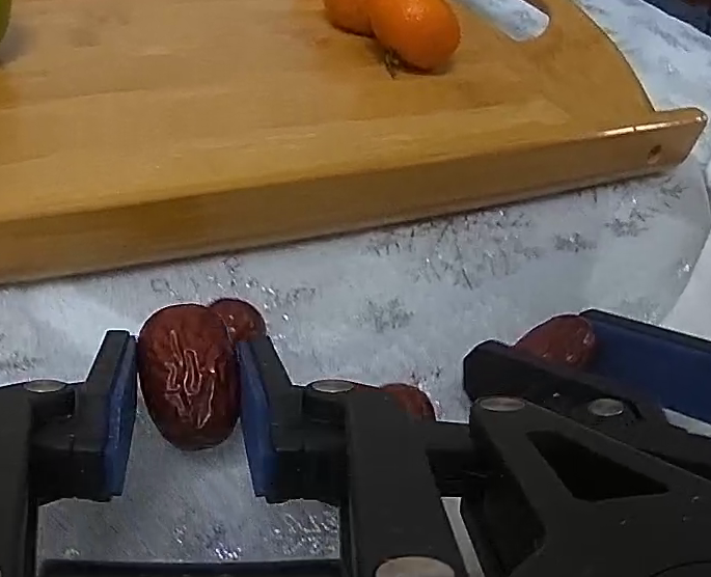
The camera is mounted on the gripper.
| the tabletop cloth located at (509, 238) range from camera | 263mm |
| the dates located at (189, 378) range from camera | 151mm |
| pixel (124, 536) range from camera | 159mm |
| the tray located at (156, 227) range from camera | 210mm |
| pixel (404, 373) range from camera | 211mm |
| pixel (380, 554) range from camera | 70mm |
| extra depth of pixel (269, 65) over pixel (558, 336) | 117mm |
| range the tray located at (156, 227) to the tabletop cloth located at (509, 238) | 121mm |
